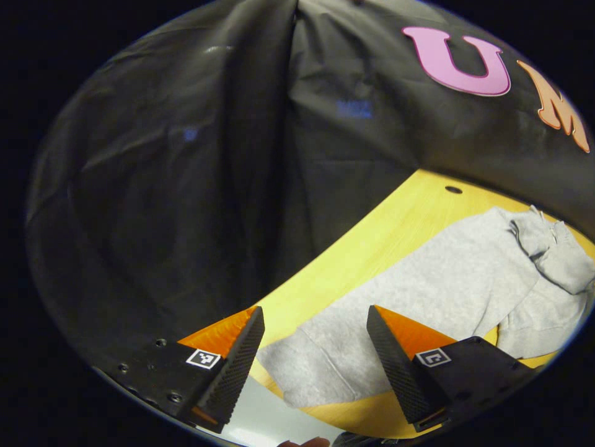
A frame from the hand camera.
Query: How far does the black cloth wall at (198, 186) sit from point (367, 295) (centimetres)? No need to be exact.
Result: Around 38 cm.
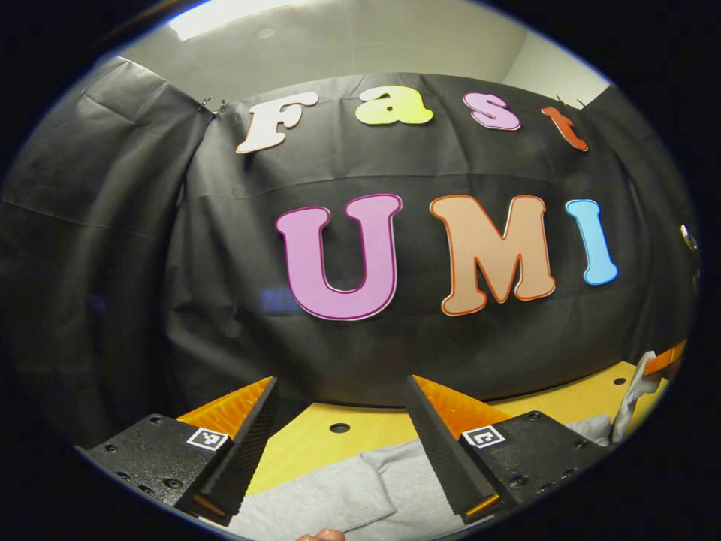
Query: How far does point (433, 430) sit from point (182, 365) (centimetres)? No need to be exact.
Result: Around 74 cm.
